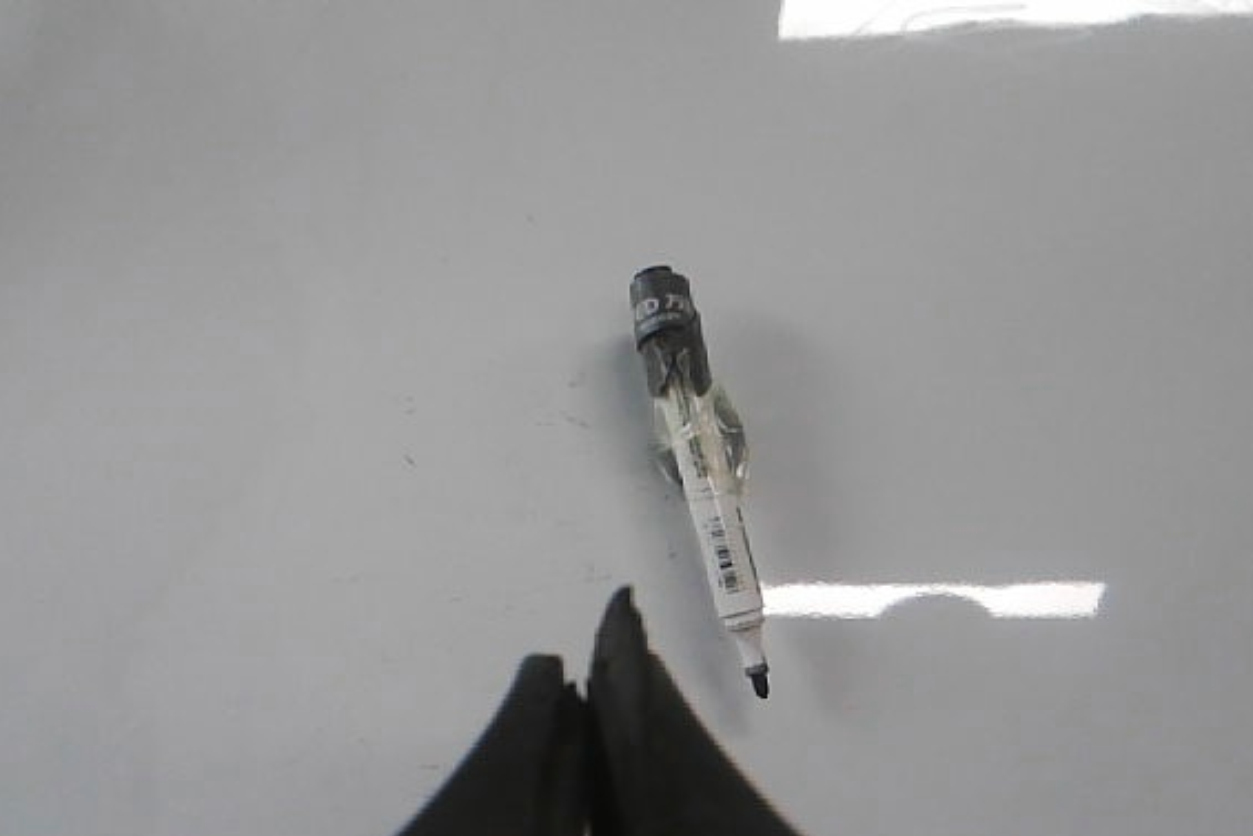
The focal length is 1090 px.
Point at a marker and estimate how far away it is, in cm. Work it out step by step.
Location: (699, 420)
Opposite edges: (652, 267), (762, 630)
Size in pixels = sqrt((762 - 652)^2 + (630 - 267)^2) = 379 px
Real size ≈ 11.8 cm
Distance from the camera = focal length * real size / size in pixels = 1090 * 11.8 / 379 = 33.9 cm
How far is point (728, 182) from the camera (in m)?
0.378
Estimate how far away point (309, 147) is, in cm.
38.7
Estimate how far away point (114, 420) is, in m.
0.372
